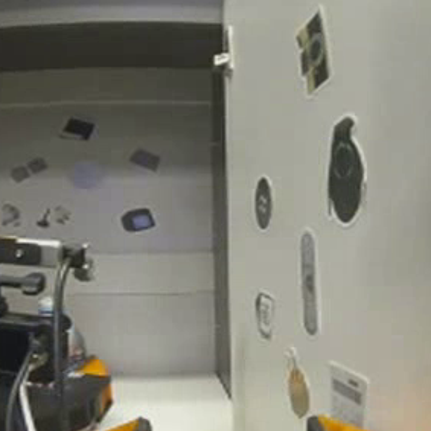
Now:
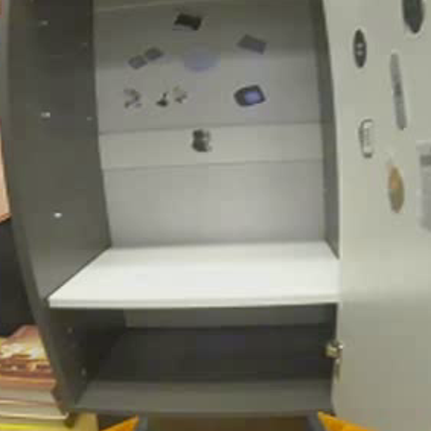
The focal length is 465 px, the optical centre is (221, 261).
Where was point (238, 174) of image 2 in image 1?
[122, 306]
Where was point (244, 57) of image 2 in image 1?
[135, 174]
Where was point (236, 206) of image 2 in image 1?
[118, 343]
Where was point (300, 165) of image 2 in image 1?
[190, 298]
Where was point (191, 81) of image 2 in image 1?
[75, 199]
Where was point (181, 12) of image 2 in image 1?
[73, 117]
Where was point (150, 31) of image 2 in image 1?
[37, 137]
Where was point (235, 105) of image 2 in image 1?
[122, 230]
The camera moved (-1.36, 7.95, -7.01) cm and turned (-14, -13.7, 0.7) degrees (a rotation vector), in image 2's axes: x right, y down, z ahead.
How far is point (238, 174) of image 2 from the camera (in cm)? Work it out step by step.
Match in image 1: (122, 306)
Lens distortion: too large to triangulate
Depth by eye ~ 80.4 cm
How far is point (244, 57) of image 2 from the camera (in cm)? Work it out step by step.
Match in image 1: (135, 174)
Lens distortion: too large to triangulate
Depth by eye ~ 72.4 cm
